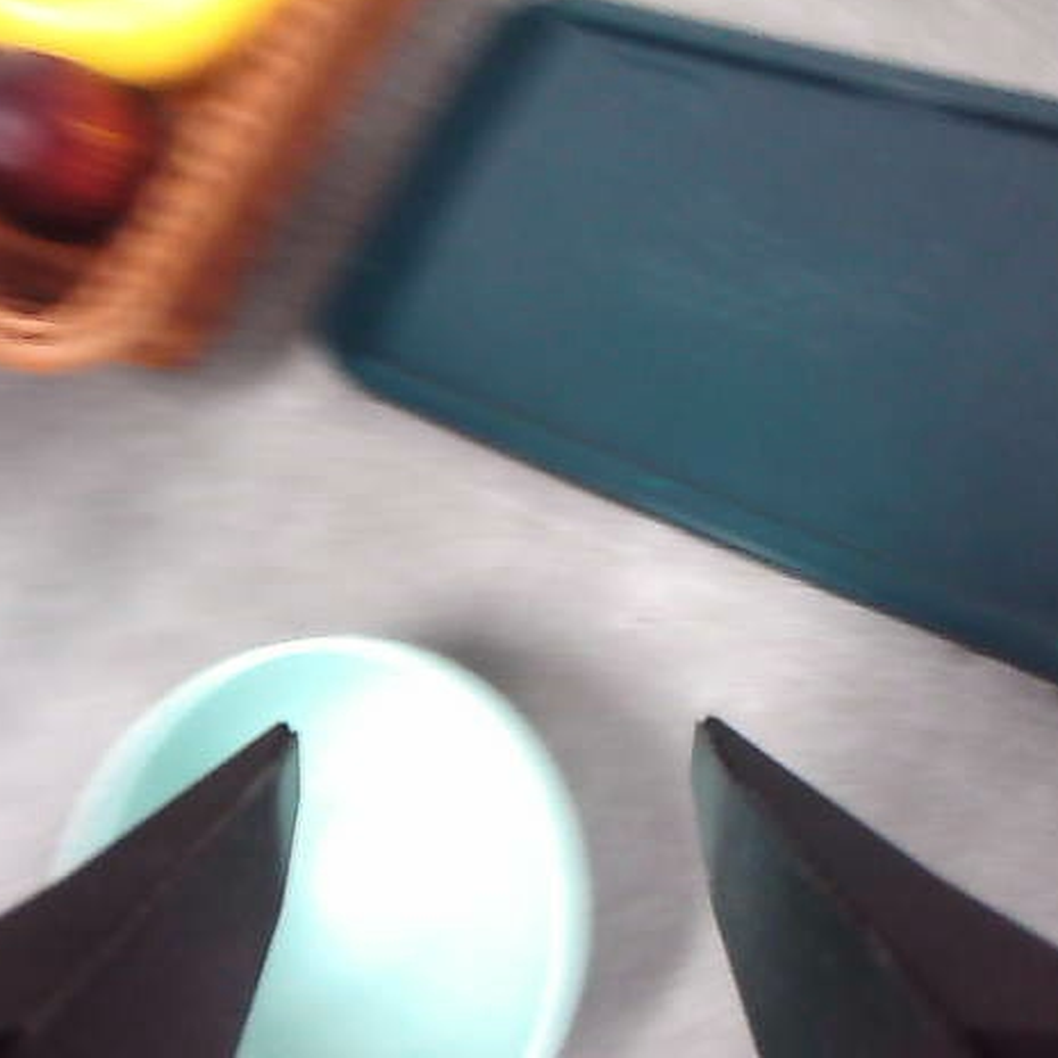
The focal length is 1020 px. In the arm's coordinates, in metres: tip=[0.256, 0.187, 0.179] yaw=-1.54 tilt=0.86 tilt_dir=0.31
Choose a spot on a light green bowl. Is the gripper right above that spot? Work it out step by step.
Light green bowl: at (435, 915)
Going straight down, the gripper lands at: (682, 886)
Gap right in the picture ≈ -0.064 m
Gap up in the picture ≈ -0.006 m
Picture right, in the arm's axes = (cos(yaw), sin(yaw)) = (cos(-1.54), sin(-1.54)) = (0.031, -1.000)
Picture up, in the arm's axes = (-sin(yaw), cos(yaw)) = (1.000, 0.031)
Move = gap right · picture right + gap up · picture up = -0.064 · (0.031, -1.000) + (-0.006) · (1.000, 0.031) = (-0.008, 0.064) m
New position = tip + move = (0.256, 0.187) + (-0.008, 0.064) = (0.248, 0.251) m
Length of the move = √((-0.008)² + 0.064²) = 0.064 m
Lined up (within 0.02 m)? 0.064 ≥ 0.02, so no
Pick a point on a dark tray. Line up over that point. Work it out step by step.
Dark tray: at (854, 317)
Going straight down, the gripper lands at: (682, 886)
Gap right in the picture ≈ 0.062 m
Gap up in the picture ≈ 0.153 m
Picture right, in the arm's axes = (cos(yaw), sin(yaw)) = (cos(-1.54), sin(-1.54)) = (0.031, -1.000)
Picture up, in the arm's axes = (-sin(yaw), cos(yaw)) = (1.000, 0.031)
Move = gap right · picture right + gap up · picture up = 0.062 · (0.031, -1.000) + 0.153 · (1.000, 0.031) = (0.155, -0.057) m
New position = tip + move = (0.256, 0.187) + (0.155, -0.057) = (0.411, 0.130) m
Length of the move = √(0.155² + (-0.057)²) = 0.165 m
Lined up before the move (within 0.02 m)? 0.165 ≥ 0.02, so no
